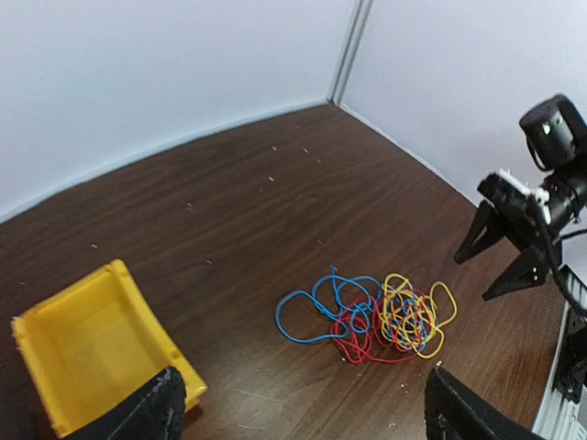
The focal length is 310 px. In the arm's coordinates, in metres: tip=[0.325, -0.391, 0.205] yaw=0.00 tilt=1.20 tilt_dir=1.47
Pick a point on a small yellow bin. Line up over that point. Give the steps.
Small yellow bin: at (93, 343)
Where the gripper would land: (250, 436)
Gap right in the image ~ -0.171 m
Gap up in the image ~ 0.062 m
Image right, in the arm's axes = (cos(yaw), sin(yaw)) = (cos(0.00), sin(0.00)) = (1.000, 0.000)
Image up, in the arm's axes = (-sin(yaw), cos(yaw)) = (0.000, 1.000)
Move = gap right * image right + gap up * image up = -0.171 * (1.000, 0.000) + 0.062 * (0.000, 1.000) = (-0.171, 0.062) m
Target = tip + move = (0.325, -0.391) + (-0.171, 0.062) = (0.154, -0.329) m
Length of the move = sqrt((-0.171)**2 + 0.062**2) = 0.182 m
Already lined up (within 0.02 m)? 0.182 >= 0.02, so no
